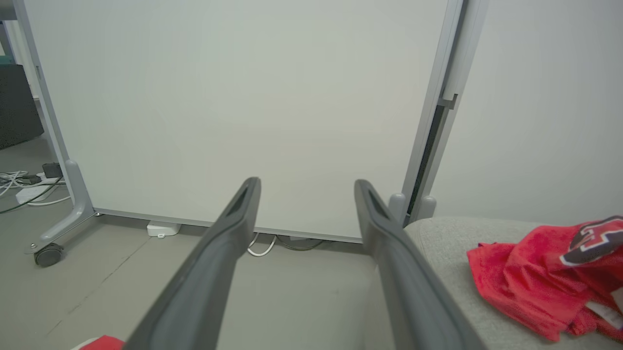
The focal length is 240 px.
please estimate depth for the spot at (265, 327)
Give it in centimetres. Roughly 53.1 cm
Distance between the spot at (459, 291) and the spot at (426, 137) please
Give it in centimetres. Roughly 40.8 cm
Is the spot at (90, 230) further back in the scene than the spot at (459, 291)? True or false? True
